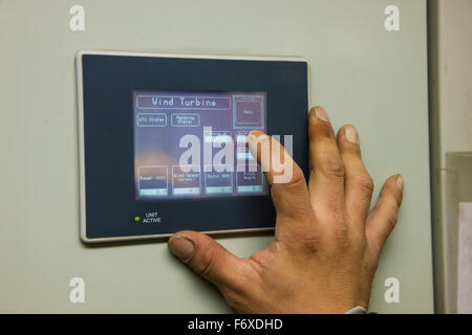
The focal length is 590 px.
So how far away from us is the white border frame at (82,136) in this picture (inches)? 20 inches or so.
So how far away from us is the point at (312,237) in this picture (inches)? 20 inches or so.
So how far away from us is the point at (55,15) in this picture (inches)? 20 inches or so.
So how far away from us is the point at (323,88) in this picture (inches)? 22 inches or so.
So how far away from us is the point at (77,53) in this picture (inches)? 20 inches or so.
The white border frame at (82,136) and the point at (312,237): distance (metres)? My estimate is 0.22 metres.
